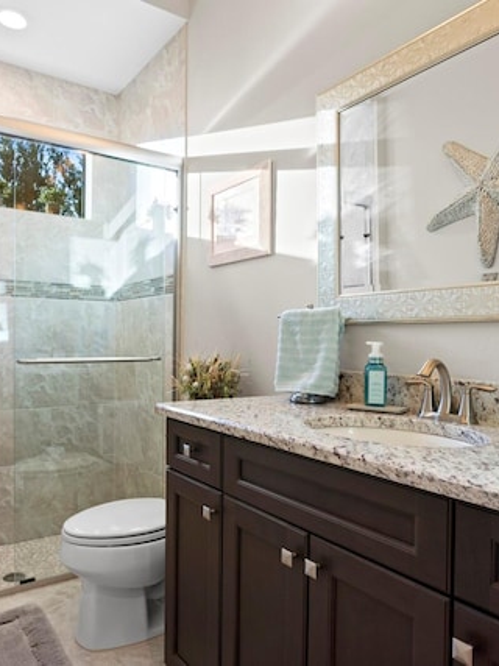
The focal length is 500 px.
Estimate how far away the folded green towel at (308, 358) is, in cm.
156.7
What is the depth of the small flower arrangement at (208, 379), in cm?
197.1
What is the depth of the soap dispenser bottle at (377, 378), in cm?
140.7
